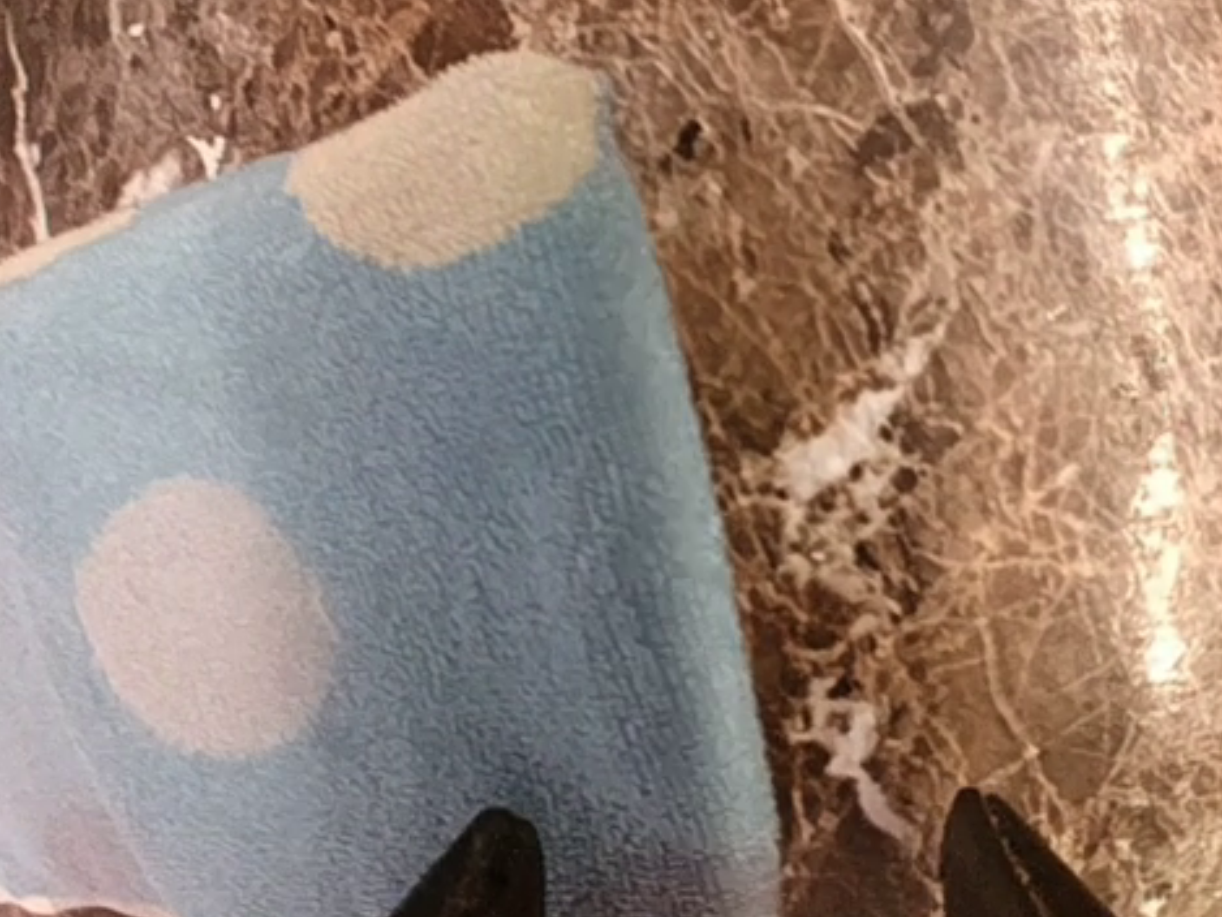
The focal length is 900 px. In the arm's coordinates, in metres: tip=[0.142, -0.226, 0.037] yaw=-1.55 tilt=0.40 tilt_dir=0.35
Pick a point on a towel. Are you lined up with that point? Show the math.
Towel: pixel (319, 553)
Spot straight below the gripper: (756, 800)
Offset right in the image ≈ -0.059 m
Offset up in the image ≈ 0.030 m
Image right, in the arm's axes = (cos(yaw), sin(yaw)) = (cos(-1.55), sin(-1.55)) = (0.021, -1.000)
Image up, in the arm's axes = (-sin(yaw), cos(yaw)) = (1.000, 0.021)
Move = offset right × image right + offset up × image up = -0.059 × (0.021, -1.000) + 0.030 × (1.000, 0.021) = (0.029, 0.060) m
New position = tip + move = (0.142, -0.226) + (0.029, 0.060) = (0.171, -0.166) m
Length of the move = √(0.029² + 0.060²) = 0.067 m
Lined up (within 0.02 m)? 0.067 ≥ 0.02, so no
